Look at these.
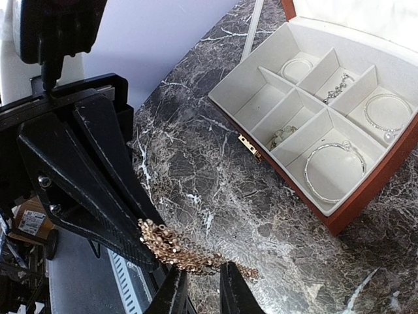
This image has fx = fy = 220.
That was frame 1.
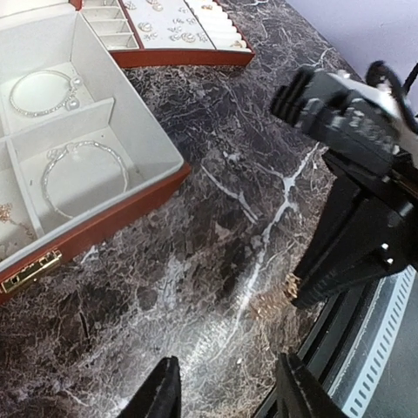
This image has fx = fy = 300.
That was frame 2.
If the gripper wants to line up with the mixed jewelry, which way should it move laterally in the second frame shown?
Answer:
Left
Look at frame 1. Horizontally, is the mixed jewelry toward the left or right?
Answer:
Right
